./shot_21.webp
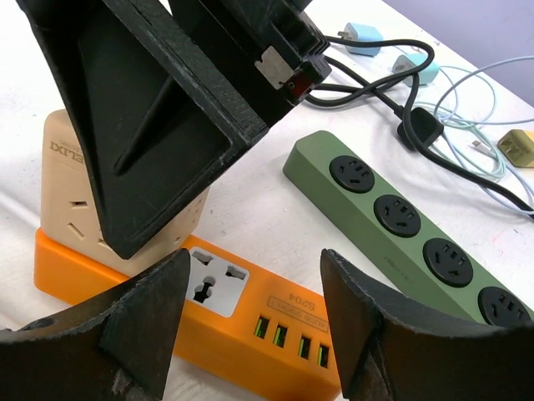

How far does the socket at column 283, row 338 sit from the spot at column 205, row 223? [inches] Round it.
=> 4 inches.
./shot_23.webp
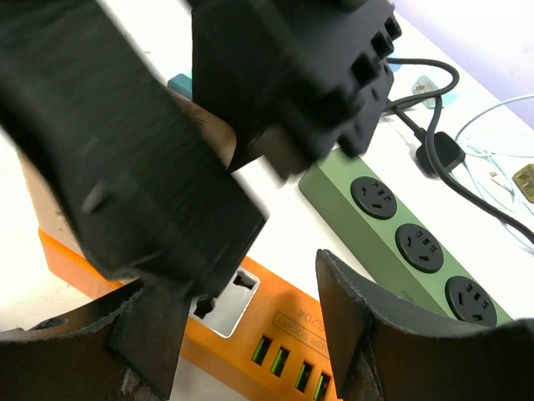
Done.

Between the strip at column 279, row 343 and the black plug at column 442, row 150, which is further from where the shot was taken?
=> The black plug.
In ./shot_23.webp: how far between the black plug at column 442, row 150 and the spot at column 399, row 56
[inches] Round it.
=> 8 inches.
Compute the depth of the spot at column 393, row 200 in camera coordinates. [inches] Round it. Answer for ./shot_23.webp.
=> 9 inches.
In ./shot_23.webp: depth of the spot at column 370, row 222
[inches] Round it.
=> 8 inches.
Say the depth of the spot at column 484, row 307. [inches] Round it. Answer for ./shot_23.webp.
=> 8 inches.
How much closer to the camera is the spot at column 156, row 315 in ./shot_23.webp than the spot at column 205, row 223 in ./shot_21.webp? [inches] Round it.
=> 4 inches.
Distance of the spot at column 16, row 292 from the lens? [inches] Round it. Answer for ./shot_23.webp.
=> 6 inches.
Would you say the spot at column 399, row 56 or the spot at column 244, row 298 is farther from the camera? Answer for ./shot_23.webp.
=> The spot at column 399, row 56.
